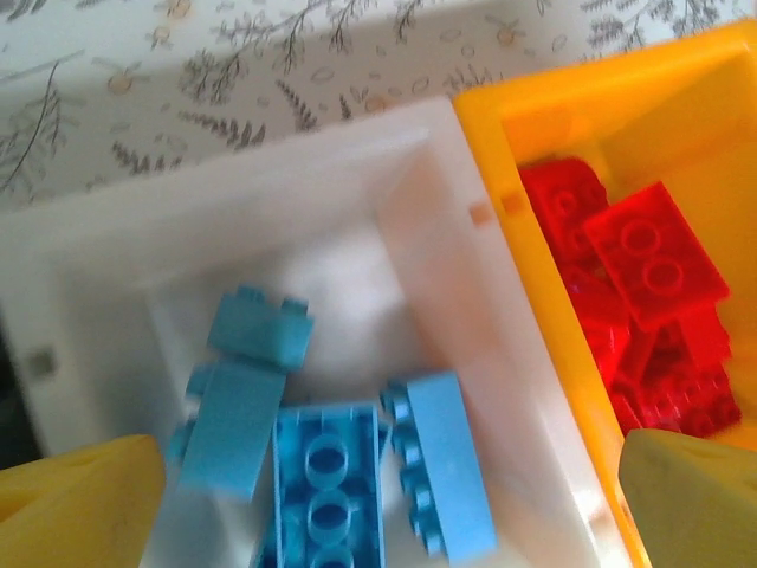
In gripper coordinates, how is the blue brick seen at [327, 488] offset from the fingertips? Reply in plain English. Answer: Measured from the fingertips in the gripper's frame, the blue brick seen at [327, 488] lies 1.8 cm to the left, 4.2 cm down and 2.7 cm forward.
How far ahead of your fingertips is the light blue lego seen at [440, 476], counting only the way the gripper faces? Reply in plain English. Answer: Approx. 4.5 cm.
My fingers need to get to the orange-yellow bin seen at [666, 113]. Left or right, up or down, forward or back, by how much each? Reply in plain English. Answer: The fingertips need to go 11.2 cm to the right, 5.4 cm up and 12.7 cm forward.
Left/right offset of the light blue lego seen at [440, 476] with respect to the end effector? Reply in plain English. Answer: It comes to 1.8 cm to the right.
